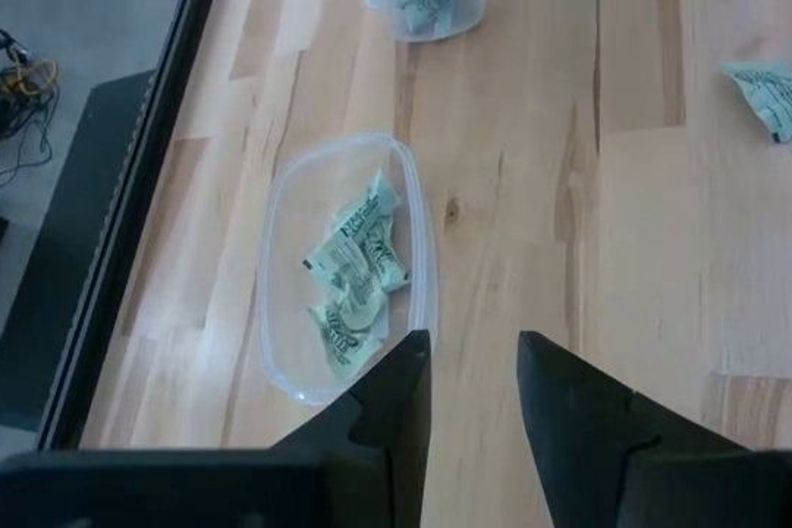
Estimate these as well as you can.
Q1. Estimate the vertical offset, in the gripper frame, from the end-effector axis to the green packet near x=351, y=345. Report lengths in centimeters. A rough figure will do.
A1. down 8

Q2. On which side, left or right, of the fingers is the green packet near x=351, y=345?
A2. left

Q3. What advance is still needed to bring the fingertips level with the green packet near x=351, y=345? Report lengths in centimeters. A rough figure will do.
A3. 14

